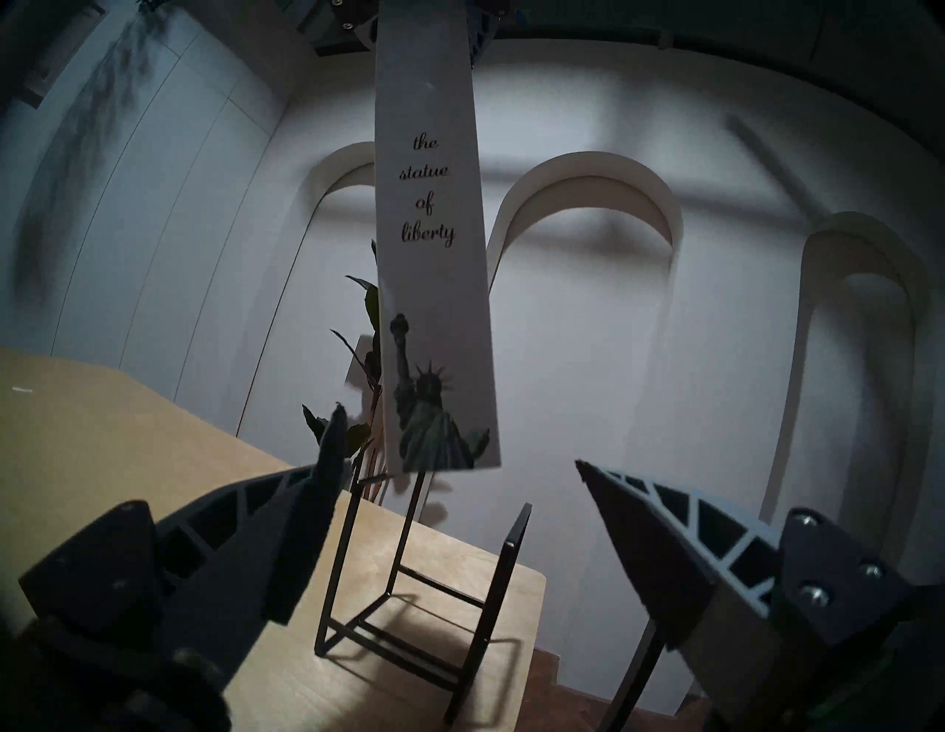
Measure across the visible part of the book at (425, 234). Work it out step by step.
True span ≈ 4.0 cm
Edges: (377, 238), (484, 230)
Apparent span = √((484 - 377)² + (238 - 230)²) = 107 px
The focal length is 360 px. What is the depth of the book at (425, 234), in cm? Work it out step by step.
Depth = focal length × true span / apparent span = 360 × 4.0 / 107 = 13.5 cm
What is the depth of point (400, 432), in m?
0.127
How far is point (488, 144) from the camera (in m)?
1.719
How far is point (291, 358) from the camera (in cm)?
205.3
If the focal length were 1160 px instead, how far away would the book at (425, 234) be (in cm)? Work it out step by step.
Depth = focal length × true span / apparent span = 1160 × 4.0 / 107 = 43.4 cm
